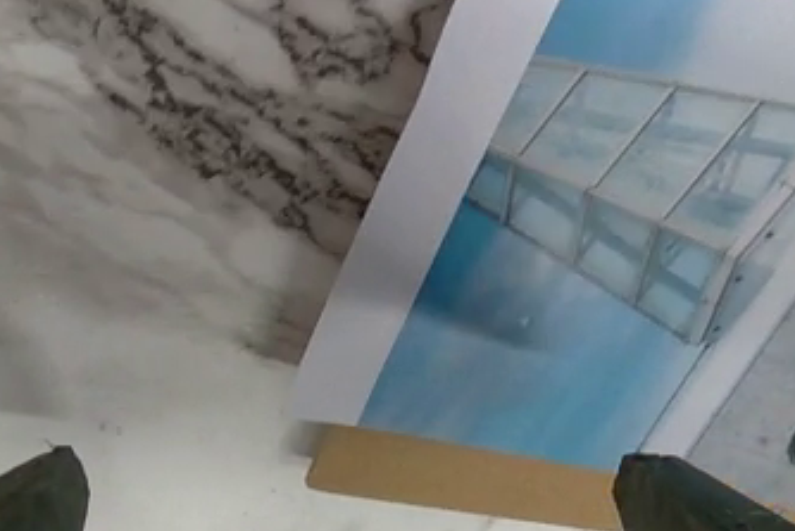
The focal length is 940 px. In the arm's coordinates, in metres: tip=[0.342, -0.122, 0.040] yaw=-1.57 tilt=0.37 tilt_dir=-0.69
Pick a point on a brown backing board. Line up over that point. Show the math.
Brown backing board: pixel (358, 463)
Going straight down, the gripper lands at: (339, 417)
Error right in the picture ~ 0.003 m
Error up in the picture ~ -0.013 m
Picture right, in the arm's axes = (cos(yaw), sin(yaw)) = (cos(-1.57), sin(-1.57)) = (0.001, -1.000)
Picture up, in the arm's axes = (-sin(yaw), cos(yaw)) = (1.000, 0.001)
Move = error right * picture right + error up * picture up = 0.003 * (0.001, -1.000) + (-0.013) * (1.000, 0.001) = (-0.013, -0.003) m
New position = tip + move = (0.342, -0.122) + (-0.013, -0.003) = (0.329, -0.125) m
Length of the move = sqrt((-0.013)**2 + (-0.003)**2) = 0.013 m
Lined up to begin with (within 0.02 m)? 0.013 < 0.02, so yes
